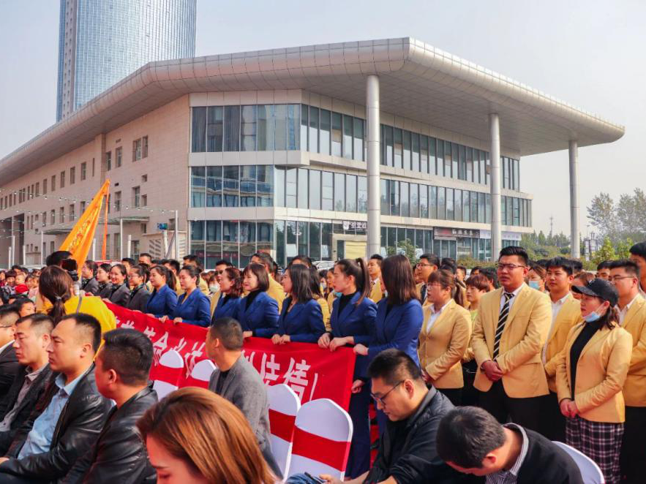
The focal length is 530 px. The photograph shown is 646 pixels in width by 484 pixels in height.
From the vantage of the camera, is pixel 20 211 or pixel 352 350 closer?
pixel 352 350

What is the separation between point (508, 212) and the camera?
3877 cm

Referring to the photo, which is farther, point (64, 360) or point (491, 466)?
point (64, 360)

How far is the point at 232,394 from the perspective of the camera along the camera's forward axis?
336cm

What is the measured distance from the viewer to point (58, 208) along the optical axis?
4124 centimetres

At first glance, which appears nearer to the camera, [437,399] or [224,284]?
[437,399]

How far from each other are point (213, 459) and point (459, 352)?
3.64m

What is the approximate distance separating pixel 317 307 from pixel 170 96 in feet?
83.3

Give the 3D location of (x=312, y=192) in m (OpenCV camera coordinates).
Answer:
(-0.57, -2.60, 28.02)

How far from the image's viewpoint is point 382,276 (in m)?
4.41

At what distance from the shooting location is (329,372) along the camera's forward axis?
186 inches

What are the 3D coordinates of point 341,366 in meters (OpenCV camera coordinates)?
(0.16, 1.09, 4.66)

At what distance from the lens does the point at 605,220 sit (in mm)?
54890

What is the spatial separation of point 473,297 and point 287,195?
21378mm

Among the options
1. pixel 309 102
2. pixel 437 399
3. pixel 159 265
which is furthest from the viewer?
pixel 309 102

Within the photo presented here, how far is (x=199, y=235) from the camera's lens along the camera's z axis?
27.5 m

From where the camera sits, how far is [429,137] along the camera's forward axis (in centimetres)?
3367

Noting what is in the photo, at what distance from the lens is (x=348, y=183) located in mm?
29585

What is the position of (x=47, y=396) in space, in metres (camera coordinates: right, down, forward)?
(-1.88, 1.06, 3.69)

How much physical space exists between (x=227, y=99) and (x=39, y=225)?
25.4 metres

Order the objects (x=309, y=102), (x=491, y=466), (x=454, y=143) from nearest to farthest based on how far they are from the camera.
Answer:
(x=491, y=466) < (x=309, y=102) < (x=454, y=143)

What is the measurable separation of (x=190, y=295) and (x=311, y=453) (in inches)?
161

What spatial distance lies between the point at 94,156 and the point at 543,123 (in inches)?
1151
